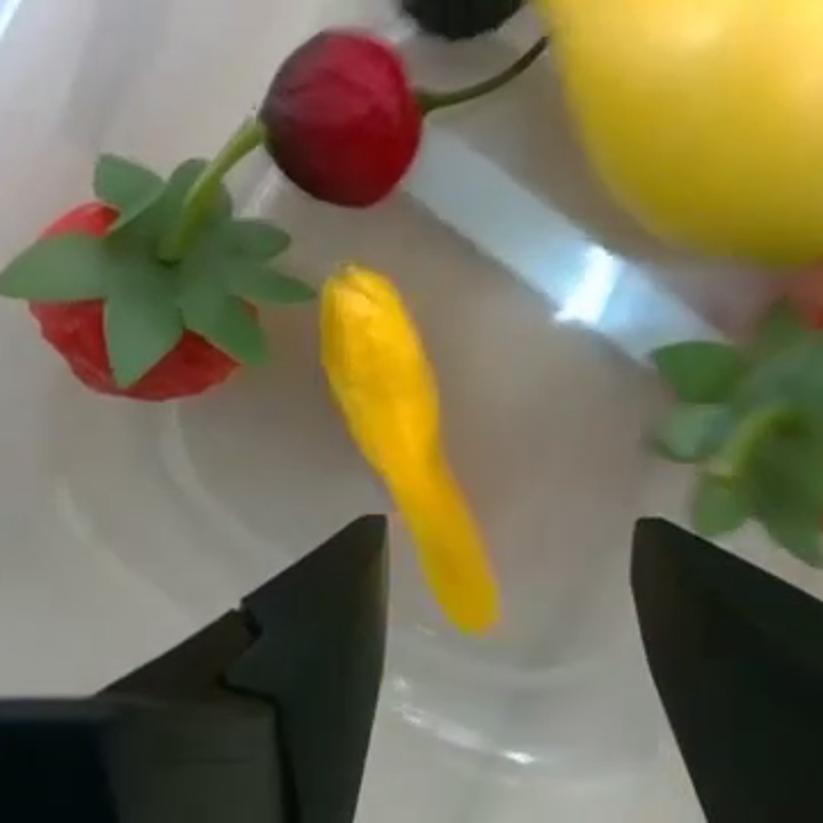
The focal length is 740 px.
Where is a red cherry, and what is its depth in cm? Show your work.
Pixel: (341, 115)
Edge pixels: (306, 193), (382, 42)
Size in pixels = sqrt((382 - 306)^2 + (193 - 42)^2) = 169 px
True size ≈ 2.3 cm
Distance from the camera = focal length * true size / size in pixels = 740 * 2.3 / 169 = 10.1 cm
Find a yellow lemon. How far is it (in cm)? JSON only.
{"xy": [760, 115], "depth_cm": 8.5}
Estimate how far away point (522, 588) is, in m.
0.142
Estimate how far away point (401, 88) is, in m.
0.103
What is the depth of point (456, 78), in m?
0.121
